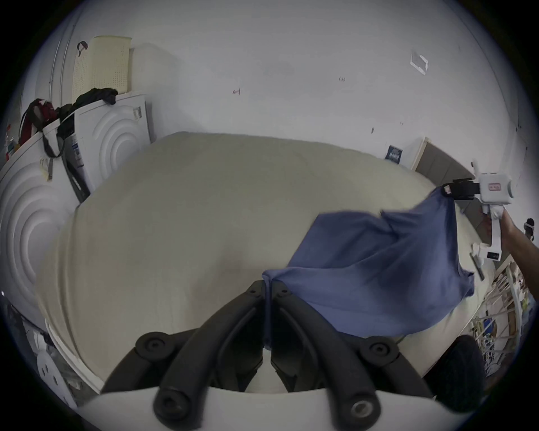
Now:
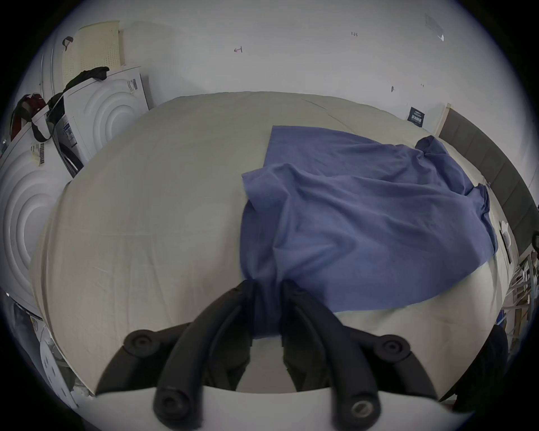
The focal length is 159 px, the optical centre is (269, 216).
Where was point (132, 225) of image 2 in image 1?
[167, 269]
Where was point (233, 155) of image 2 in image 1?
[239, 217]
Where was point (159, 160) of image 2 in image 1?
[177, 213]
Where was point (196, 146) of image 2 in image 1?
[208, 204]
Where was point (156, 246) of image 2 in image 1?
[192, 286]
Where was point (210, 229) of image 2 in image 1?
[230, 276]
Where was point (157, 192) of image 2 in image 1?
[183, 244]
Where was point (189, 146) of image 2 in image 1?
[201, 203]
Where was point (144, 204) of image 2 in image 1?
[174, 253]
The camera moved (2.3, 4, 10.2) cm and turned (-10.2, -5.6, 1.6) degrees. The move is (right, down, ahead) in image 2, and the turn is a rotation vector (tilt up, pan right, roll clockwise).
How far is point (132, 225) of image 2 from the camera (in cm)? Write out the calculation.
In image 1: (167, 269)
Lens distortion: too large to triangulate
Depth by eye ≈ 15.0 cm
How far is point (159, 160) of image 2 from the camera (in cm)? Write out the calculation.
In image 1: (177, 213)
Lens distortion: too large to triangulate
Depth by eye ≈ 23.0 cm
